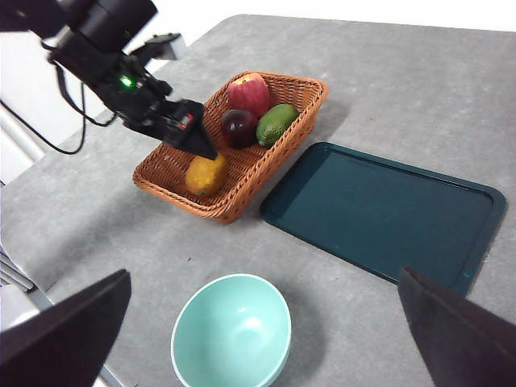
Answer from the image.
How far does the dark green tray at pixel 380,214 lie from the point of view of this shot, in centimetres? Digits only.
45.0
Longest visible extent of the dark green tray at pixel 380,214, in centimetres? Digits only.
27.1
